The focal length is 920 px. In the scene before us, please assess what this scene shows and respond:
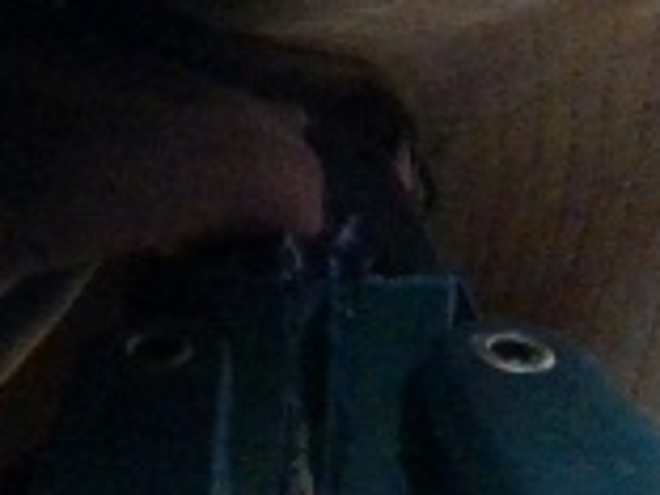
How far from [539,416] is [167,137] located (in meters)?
0.041

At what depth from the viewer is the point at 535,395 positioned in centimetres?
7.5

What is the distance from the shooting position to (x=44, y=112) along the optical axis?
0.274 ft

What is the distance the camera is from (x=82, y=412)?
2.66 inches

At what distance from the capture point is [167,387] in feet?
0.235

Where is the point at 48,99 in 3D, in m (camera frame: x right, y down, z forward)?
(-0.027, -0.014, 0.084)

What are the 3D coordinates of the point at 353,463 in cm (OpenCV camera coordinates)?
(0.2, 2.0, 8.8)

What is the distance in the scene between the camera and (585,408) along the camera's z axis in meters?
0.074

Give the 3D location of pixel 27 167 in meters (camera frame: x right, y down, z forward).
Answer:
(-0.028, -0.008, 0.083)

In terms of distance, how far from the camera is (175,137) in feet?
0.289

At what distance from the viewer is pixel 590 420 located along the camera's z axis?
73mm

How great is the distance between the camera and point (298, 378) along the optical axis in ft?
0.290

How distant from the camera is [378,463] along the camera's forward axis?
8.8 cm
